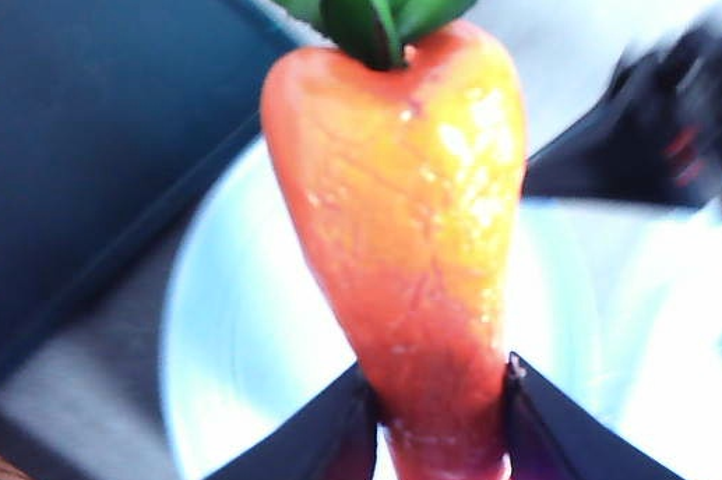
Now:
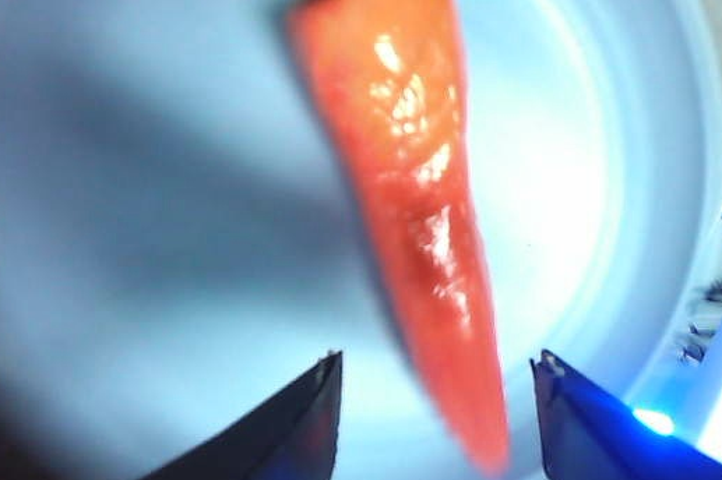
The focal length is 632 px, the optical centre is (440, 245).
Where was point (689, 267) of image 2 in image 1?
hidden
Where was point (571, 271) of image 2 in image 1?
hidden
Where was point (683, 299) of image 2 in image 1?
hidden
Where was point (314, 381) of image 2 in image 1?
on the gripper
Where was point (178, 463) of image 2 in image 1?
on the gripper
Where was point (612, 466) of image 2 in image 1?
on the gripper
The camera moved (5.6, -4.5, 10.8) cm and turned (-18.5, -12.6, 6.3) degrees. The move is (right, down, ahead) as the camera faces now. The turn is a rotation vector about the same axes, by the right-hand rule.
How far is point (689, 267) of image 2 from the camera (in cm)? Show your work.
Match in image 1: hidden, so can't triangulate
Estimated depth ≈ 27.4 cm
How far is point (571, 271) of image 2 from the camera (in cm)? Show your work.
Match in image 1: hidden, so can't triangulate
Estimated depth ≈ 25.0 cm
